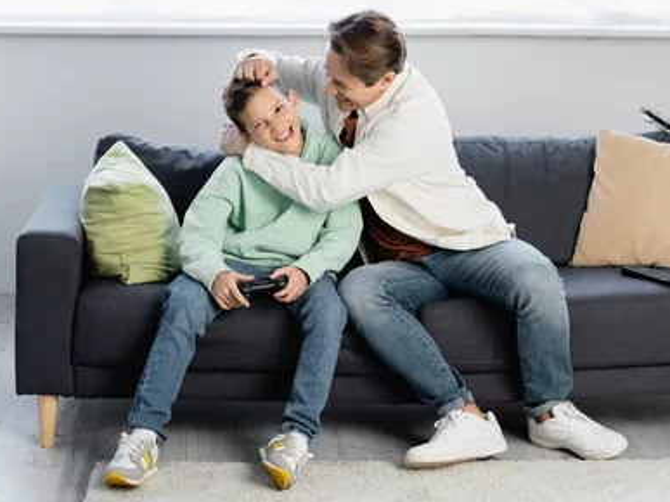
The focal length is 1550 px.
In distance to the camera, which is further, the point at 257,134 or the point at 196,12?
the point at 196,12

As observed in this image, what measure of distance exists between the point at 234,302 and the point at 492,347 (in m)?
0.62

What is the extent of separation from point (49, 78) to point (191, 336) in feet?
5.52

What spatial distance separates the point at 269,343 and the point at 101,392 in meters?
0.42

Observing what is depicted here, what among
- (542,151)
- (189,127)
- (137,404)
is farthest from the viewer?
(189,127)

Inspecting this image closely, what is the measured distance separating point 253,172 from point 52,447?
0.81m

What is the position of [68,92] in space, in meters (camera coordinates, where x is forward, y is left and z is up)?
(4.91, 0.84, 0.50)

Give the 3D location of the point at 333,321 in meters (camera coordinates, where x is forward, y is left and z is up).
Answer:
(3.53, 0.00, -0.16)

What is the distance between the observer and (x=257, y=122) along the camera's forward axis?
3.61 m

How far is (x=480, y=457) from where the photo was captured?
11.7 feet

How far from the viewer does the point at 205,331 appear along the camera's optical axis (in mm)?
3552

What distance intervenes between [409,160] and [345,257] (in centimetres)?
28

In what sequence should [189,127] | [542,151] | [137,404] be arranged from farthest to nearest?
1. [189,127]
2. [542,151]
3. [137,404]

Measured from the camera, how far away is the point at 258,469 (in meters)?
3.50

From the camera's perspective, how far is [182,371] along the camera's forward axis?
11.4ft

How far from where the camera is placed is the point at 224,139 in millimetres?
3735

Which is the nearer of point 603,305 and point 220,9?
point 603,305

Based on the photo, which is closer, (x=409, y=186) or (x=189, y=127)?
(x=409, y=186)

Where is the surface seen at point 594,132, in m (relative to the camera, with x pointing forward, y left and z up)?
(5.04, -0.84, 0.38)

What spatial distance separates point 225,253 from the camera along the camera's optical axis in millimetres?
3726

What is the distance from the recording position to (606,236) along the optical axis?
13.2 ft

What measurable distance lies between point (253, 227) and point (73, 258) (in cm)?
44

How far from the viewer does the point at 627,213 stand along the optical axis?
4015 millimetres
